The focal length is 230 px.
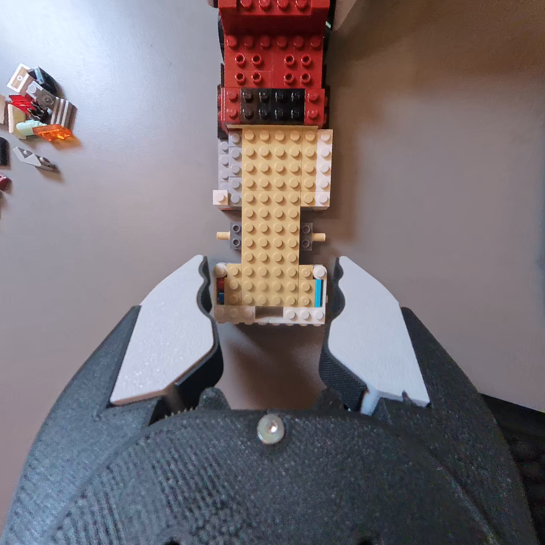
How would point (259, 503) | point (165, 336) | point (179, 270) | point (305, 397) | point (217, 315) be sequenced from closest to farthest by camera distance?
point (259, 503) → point (165, 336) → point (179, 270) → point (217, 315) → point (305, 397)

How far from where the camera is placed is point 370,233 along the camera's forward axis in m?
0.146

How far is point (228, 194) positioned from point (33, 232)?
133mm

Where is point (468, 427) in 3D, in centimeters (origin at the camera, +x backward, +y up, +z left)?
(-5.4, -3.7, -4.6)

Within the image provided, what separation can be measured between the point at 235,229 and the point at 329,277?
67 millimetres

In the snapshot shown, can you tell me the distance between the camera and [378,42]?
0.135 meters

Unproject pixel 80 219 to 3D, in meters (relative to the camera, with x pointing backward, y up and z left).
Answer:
(-0.147, 0.034, 0.123)

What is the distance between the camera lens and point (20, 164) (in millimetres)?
144

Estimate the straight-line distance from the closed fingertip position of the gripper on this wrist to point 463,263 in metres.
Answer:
0.123

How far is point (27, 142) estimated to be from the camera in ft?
0.468

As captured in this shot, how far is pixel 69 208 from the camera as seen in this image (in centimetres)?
14.6

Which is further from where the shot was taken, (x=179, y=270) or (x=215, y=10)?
(x=215, y=10)

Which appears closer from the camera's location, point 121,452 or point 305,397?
point 121,452

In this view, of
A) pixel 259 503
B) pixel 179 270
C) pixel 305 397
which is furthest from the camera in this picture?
pixel 305 397

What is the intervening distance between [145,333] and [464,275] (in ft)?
0.594

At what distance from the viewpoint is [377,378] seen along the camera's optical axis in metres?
0.064

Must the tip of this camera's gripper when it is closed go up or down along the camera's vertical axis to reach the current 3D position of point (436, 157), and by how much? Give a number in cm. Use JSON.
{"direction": "up", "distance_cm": 6.2}

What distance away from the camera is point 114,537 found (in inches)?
1.44

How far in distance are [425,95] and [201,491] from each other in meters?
0.203

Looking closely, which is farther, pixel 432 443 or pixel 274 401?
pixel 274 401

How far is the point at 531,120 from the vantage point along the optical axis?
13.7 centimetres

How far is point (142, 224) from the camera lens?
147mm

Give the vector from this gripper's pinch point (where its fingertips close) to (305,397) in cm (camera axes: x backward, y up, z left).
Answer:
(-1.2, -9.4, -2.3)

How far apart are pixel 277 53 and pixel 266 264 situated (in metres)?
0.106

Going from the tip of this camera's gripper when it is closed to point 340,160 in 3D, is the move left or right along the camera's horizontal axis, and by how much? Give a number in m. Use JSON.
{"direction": "right", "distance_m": 0.042}

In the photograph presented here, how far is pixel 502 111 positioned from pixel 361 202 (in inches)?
3.84

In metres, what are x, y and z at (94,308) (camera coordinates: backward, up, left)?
(-0.152, -0.024, 0.118)
